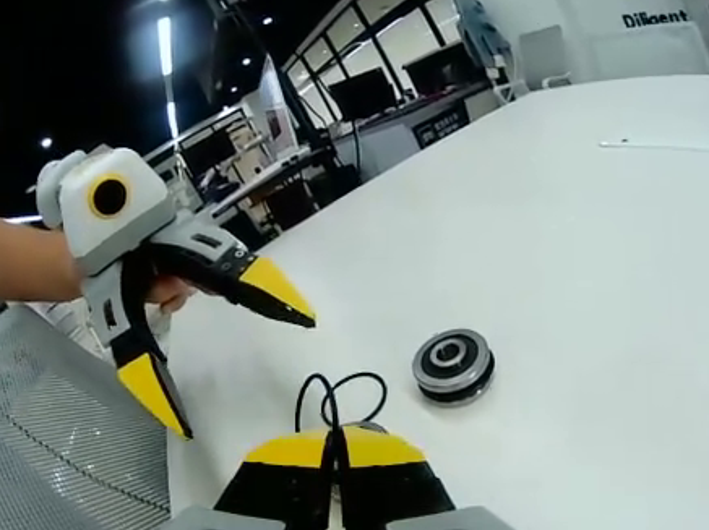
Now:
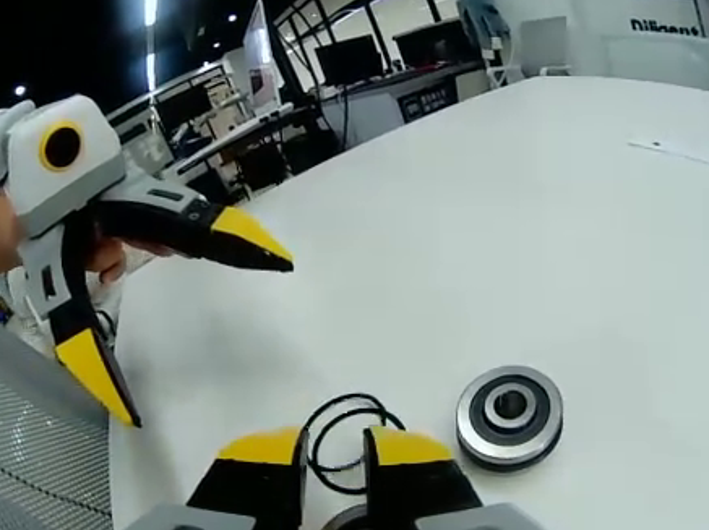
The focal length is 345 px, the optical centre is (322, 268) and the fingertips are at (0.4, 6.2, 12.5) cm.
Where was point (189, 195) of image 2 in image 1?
[227, 241]
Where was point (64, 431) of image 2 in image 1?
[131, 439]
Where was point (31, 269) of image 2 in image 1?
[93, 303]
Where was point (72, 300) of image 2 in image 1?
[131, 329]
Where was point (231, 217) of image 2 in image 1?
[258, 269]
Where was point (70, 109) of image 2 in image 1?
[114, 161]
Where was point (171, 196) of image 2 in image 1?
[210, 243]
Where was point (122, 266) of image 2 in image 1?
[182, 298]
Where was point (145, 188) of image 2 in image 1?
[189, 233]
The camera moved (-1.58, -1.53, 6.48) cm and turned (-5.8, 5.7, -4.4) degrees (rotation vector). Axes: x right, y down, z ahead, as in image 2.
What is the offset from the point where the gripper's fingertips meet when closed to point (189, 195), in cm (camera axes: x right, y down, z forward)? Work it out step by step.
In image 1: (227, 241)
Lens distortion: small
Without the rotation = (227, 241) rotated by (5.8, -5.7, 4.4) degrees = (191, 195)
Parallax in x = 191 - 189 = 2 px, too small to triangulate
Depth by eye ≈ 19.1 cm
Right of the camera ≈ -7.9 cm
Down from the camera ≈ -4.4 cm
Offset = (right, down, depth) - fingertips = (-7.9, -4.4, 19.1) - (0.4, 6.2, 12.5) = (-8.3, -10.6, 6.6) cm
If I closed now, would that point be between the fingertips? no
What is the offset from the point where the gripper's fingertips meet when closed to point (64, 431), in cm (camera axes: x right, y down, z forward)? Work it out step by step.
In image 1: (131, 439)
Lens distortion: too large to triangulate
Depth by eye ≈ 17.7 cm
Right of the camera ≈ -18.8 cm
Down from the camera ≈ 11.9 cm
Offset = (right, down, depth) - fingertips = (-18.8, 11.9, 17.7) - (0.4, 6.2, 12.5) = (-19.2, 5.7, 5.2) cm
If I closed now, would that point be between the fingertips? no
